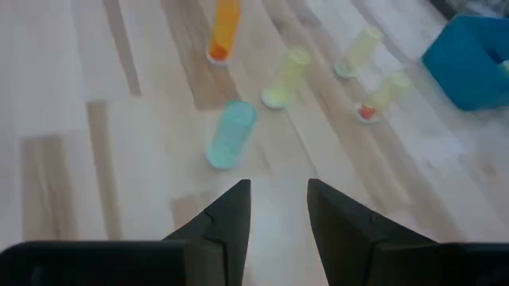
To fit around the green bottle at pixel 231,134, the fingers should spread 0.024 m.
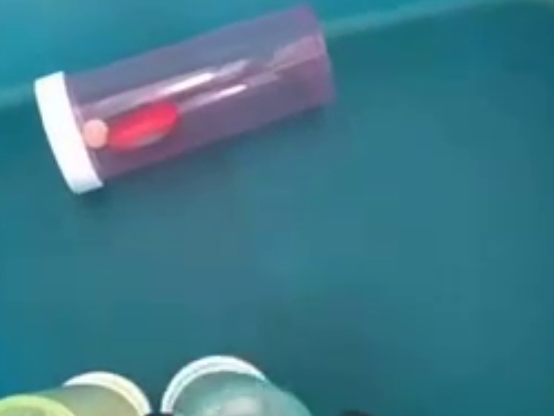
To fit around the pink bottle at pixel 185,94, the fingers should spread 0.023 m.
